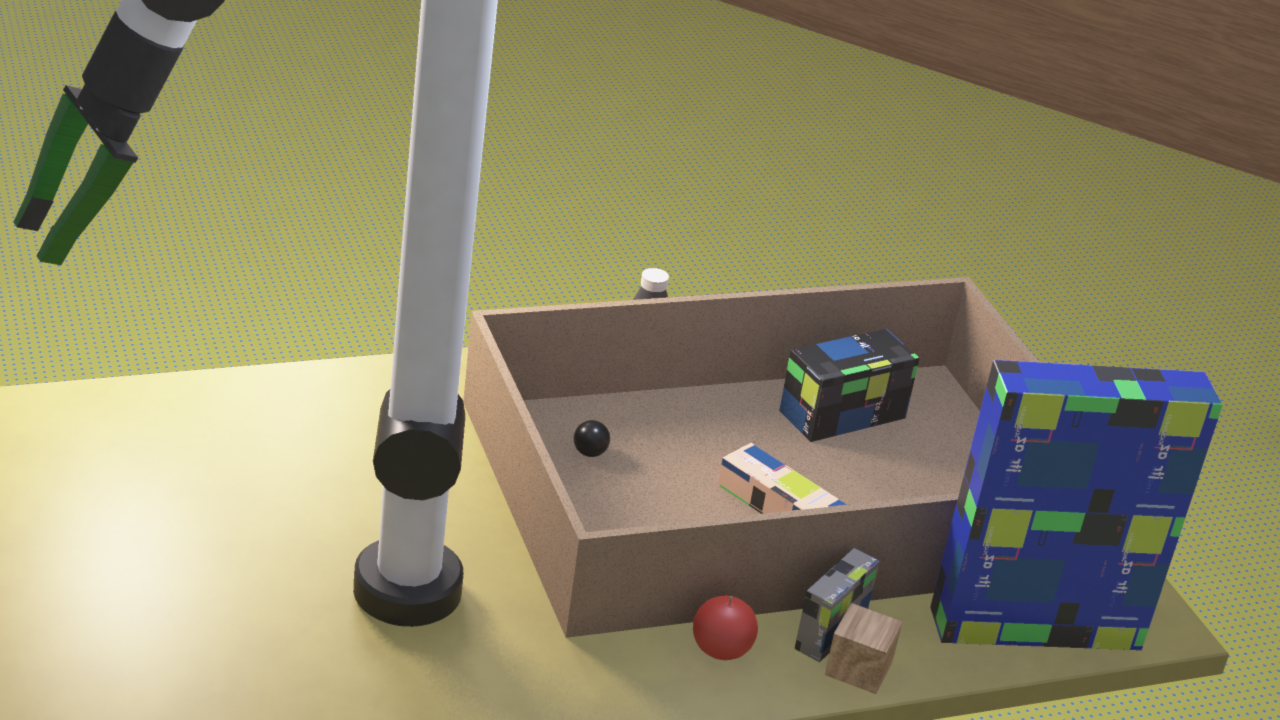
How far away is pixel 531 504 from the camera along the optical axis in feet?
6.94

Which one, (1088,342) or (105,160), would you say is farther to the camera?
(1088,342)

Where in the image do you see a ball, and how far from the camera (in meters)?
(591, 438), 2.260 meters

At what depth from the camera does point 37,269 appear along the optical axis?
417.4cm

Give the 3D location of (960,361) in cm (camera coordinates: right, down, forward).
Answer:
(37.7, 0.2, 249.2)

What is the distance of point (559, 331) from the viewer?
232.2 centimetres

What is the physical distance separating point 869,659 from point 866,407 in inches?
17.19

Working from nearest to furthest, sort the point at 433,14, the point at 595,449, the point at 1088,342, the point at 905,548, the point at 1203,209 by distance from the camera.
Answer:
the point at 433,14 → the point at 905,548 → the point at 595,449 → the point at 1088,342 → the point at 1203,209

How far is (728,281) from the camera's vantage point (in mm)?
4464

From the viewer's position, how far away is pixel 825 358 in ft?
7.71

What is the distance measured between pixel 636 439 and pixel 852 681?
1.387ft

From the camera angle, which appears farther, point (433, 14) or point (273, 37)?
point (273, 37)

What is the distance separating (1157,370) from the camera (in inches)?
78.77

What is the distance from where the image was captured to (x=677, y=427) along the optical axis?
7.717 feet

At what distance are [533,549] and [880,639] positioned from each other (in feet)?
1.18

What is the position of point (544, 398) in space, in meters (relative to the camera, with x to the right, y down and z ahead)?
(-0.107, 0.043, 2.367)

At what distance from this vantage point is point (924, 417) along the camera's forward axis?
2430 mm

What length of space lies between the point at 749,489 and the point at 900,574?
0.641 feet
